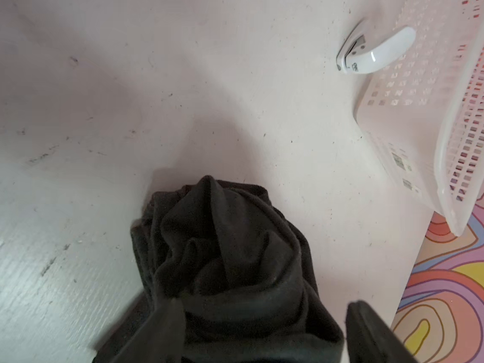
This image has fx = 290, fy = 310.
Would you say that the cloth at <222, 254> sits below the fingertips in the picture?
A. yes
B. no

B

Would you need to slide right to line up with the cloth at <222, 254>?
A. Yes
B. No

B

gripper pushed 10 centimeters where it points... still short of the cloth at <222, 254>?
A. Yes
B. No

B

